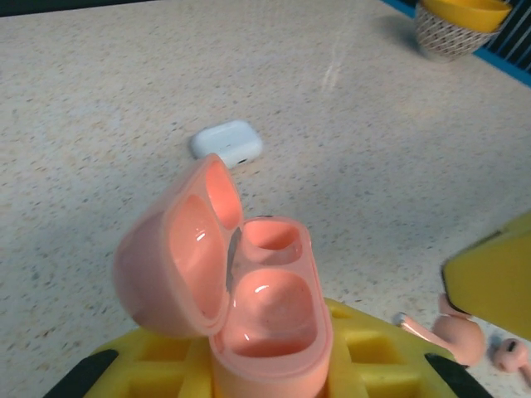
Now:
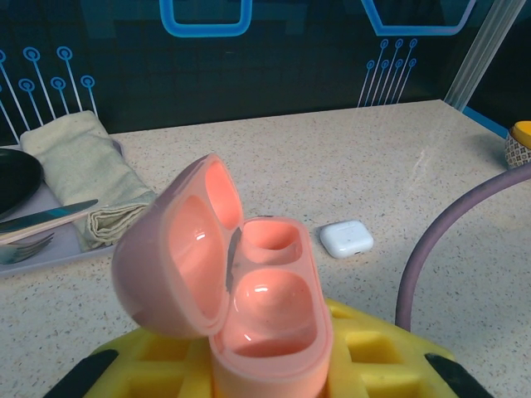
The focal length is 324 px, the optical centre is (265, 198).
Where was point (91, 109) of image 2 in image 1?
out of view
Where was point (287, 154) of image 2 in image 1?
[151, 49]
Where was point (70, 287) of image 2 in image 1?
out of view
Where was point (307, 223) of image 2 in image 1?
[176, 133]
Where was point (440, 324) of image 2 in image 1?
[349, 233]
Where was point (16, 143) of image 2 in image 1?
out of view
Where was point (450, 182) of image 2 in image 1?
[357, 69]
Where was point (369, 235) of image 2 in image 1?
[257, 136]
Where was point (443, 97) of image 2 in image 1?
out of view
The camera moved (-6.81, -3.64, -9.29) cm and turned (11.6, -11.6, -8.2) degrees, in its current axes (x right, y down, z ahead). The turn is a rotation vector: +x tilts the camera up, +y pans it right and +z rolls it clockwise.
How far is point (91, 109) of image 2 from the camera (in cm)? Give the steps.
Match in image 1: out of view, so can't triangulate
Depth by eye ≈ 48.1 cm
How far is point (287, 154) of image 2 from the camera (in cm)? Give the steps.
Match in image 1: (151, 49)
Lens distortion: small
Without the rotation = (151, 49) rotated by (-11.6, 11.6, 8.2) degrees = (241, 118)
Shift in x = 241 - 287 = -46 px
Pixels from centre = 241 - 265 = -24 px
Depth = (focal length * move right - pixels from centre * move ahead) / shift = (324 * (-6.81) - (-24) * (-9.29)) / (-46) = (-2206.44 - 222.96) / (-46) = -2429.4 / (-46) = 52.8 cm
